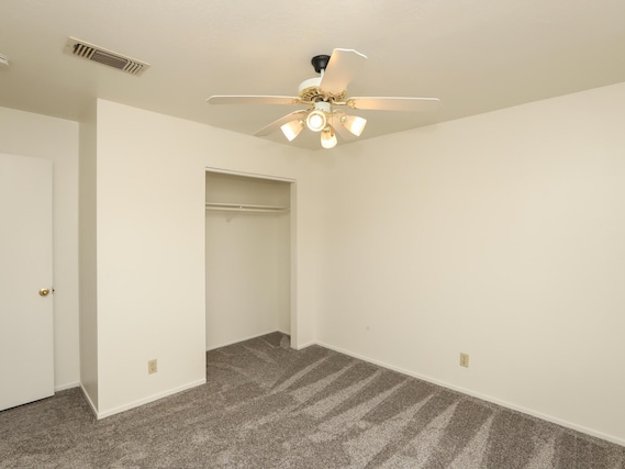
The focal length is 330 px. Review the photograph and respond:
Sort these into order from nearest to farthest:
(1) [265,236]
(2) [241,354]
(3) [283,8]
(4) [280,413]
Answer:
(3) [283,8], (4) [280,413], (2) [241,354], (1) [265,236]

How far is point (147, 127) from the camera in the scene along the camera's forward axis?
2.77 metres

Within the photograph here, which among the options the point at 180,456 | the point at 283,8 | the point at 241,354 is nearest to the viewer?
the point at 283,8

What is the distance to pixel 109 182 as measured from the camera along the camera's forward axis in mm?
2557

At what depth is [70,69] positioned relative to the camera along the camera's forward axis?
79.8 inches

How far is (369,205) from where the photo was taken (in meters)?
3.70

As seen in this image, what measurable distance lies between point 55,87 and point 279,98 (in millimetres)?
1761

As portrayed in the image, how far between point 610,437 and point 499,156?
2.17 meters

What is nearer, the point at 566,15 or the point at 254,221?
the point at 566,15

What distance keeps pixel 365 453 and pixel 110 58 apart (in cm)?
291

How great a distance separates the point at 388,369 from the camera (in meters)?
3.51

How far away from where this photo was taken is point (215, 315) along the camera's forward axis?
4.10 metres

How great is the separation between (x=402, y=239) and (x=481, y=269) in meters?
0.79

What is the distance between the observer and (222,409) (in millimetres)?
2689

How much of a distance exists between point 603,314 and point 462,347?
1.05 metres

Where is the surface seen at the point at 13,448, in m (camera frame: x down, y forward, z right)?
(1.43, 2.16, -1.99)

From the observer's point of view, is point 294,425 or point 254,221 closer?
point 294,425

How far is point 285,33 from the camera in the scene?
167 centimetres

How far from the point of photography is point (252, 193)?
4.46 meters

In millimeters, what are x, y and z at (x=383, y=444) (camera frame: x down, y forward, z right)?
(1428, 2269, 483)

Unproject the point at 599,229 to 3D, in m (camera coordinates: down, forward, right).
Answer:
(-0.04, 2.40, 2.03)

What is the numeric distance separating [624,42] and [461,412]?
2643mm

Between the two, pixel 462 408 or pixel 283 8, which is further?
pixel 462 408
